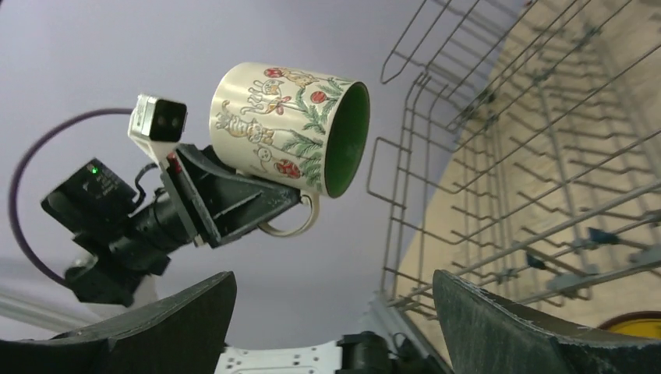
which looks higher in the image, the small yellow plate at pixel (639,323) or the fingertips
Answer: The fingertips.
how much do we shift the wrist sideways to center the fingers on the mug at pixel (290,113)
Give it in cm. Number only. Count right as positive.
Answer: -3.0
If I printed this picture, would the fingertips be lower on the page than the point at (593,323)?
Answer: No.
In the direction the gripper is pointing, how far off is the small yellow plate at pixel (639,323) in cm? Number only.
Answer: 5.5
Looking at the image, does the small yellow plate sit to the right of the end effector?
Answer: Yes.
